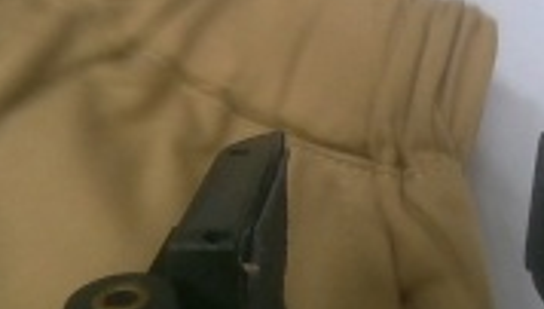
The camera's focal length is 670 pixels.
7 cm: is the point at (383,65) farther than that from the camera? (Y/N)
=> Y
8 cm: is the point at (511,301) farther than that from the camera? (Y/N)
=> Y
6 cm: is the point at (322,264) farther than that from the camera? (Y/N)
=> Y
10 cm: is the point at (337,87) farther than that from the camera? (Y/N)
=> Y
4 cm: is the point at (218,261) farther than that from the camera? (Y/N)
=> Y
